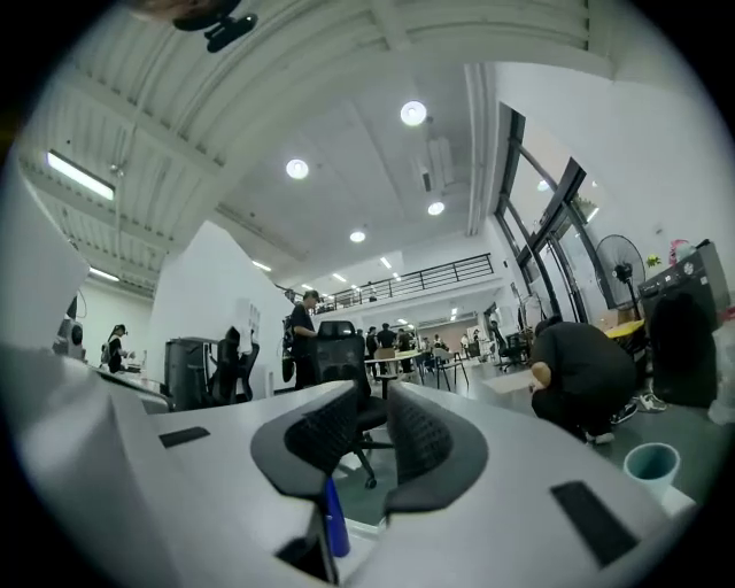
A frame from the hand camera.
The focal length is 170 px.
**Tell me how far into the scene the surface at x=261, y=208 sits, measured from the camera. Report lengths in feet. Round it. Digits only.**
17

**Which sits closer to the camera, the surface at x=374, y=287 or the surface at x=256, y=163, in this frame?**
surface at x=256, y=163

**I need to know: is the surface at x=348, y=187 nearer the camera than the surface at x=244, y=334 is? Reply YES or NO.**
NO.

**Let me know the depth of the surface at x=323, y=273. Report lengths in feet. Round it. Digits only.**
27

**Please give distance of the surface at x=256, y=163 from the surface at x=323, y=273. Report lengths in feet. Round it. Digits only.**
17

